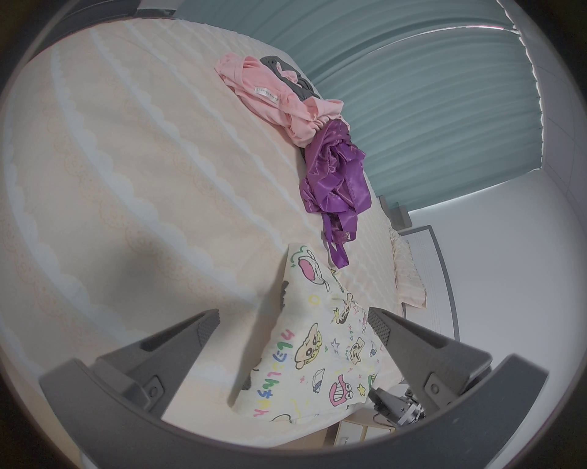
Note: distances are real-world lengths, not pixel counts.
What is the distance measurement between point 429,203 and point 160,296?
228.4 centimetres

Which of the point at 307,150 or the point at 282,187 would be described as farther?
the point at 307,150

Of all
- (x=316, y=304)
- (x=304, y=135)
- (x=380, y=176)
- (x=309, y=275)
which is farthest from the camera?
(x=380, y=176)

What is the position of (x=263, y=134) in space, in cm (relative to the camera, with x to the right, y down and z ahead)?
(-5.0, -16.6, 23.4)

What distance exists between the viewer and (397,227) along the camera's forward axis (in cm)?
163.3

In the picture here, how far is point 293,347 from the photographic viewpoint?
111 mm

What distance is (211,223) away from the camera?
13.5 centimetres

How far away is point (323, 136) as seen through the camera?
0.26m

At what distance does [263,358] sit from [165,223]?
0.439 feet

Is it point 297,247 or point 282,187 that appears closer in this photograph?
point 297,247

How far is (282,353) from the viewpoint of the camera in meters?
0.11

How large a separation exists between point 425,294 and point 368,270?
1.08 meters

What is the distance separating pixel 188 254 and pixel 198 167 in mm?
86

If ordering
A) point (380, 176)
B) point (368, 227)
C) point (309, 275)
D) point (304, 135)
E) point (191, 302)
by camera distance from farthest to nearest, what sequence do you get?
point (380, 176) → point (368, 227) → point (304, 135) → point (309, 275) → point (191, 302)

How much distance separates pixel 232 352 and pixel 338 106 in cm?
38.8

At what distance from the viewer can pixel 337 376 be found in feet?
0.51

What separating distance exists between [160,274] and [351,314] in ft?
0.82

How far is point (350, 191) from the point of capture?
0.970 feet

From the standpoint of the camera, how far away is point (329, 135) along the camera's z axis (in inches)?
10.25

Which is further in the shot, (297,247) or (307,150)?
(307,150)

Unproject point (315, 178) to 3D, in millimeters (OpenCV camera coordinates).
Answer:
(39, -96, 262)

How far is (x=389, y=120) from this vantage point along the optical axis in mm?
1029

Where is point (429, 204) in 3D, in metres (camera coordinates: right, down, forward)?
(1.646, -0.367, 1.527)
